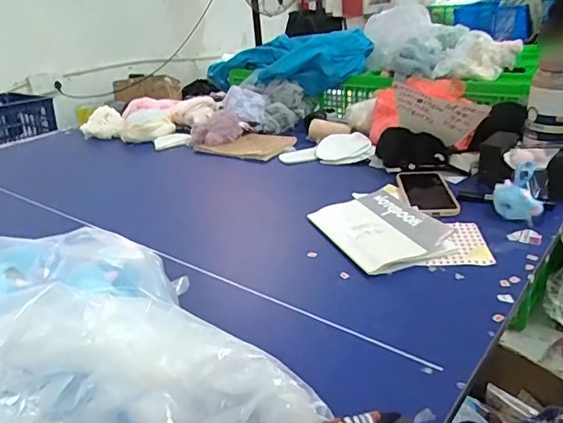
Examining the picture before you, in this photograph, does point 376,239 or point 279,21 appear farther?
point 279,21

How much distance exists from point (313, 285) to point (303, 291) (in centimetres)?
2.0

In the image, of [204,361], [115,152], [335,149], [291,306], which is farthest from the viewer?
[115,152]

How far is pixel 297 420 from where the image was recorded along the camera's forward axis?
1.190 feet

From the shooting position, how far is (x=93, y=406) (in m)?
0.376

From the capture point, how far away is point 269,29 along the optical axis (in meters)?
2.142

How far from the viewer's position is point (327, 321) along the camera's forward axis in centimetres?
55.9

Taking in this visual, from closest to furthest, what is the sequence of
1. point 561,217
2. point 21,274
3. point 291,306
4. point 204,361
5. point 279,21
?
point 204,361
point 21,274
point 291,306
point 561,217
point 279,21

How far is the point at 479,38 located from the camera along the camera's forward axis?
1141 millimetres

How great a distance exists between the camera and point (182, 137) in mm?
1230

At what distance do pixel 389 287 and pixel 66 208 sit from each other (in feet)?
2.413

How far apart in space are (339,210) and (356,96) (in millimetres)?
638

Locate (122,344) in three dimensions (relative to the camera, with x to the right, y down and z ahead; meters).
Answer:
(-0.114, 0.096, 0.352)

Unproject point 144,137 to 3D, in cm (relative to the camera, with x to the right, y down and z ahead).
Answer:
(-34.7, -18.8, 124.4)

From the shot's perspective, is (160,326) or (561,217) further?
(561,217)

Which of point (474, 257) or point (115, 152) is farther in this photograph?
point (115, 152)

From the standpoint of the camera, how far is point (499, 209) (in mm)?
756

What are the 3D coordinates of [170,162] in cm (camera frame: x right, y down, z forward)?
(-25.0, -11.2, 110.9)

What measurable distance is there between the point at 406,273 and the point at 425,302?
0.061 m

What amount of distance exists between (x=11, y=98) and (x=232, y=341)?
1898 millimetres

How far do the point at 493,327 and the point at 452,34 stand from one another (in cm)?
97.7

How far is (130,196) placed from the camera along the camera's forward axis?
1.025 metres

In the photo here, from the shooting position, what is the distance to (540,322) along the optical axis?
1242 mm
